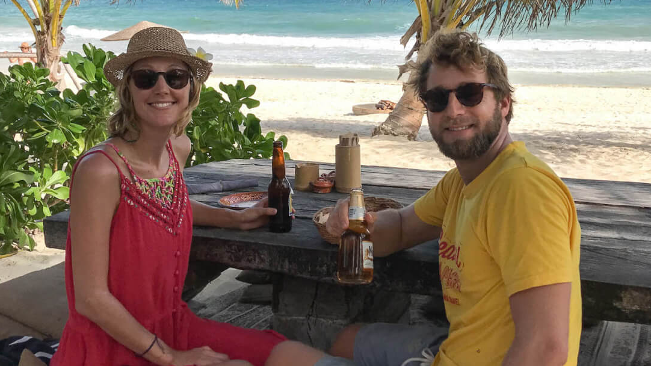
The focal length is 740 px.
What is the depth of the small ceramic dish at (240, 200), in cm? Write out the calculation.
Endpoints: (218, 201), (266, 197)
Actual span ≈ 19.5 cm
Span in the image = sqrt((266 - 218)^2 + (201 - 197)^2) = 48 px
Distance = focal length * actual span / span in the image = 740 * 19.5 / 48 = 300.6 cm
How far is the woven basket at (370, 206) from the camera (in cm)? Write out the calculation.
Endpoints: (323, 240), (395, 200)
Actual span ≈ 29.1 cm
Span in the image = sqrt((395 - 323)^2 + (240 - 200)^2) = 82 px
Distance = focal length * actual span / span in the image = 740 * 29.1 / 82 = 262.6 cm
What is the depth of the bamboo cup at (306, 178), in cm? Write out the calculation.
Endpoints: (306, 162), (306, 191)
Actual span ≈ 12.6 cm
Span in the image = 191 - 162 = 29 px
Distance = focal length * actual span / span in the image = 740 * 12.6 / 29 = 321.5 cm
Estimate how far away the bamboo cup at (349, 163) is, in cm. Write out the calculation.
Endpoints: (345, 134), (348, 193)
Actual span ≈ 25.3 cm
Span in the image = sqrt((348 - 345)^2 + (193 - 134)^2) = 59 px
Distance = focal length * actual span / span in the image = 740 * 25.3 / 59 = 317.3 cm
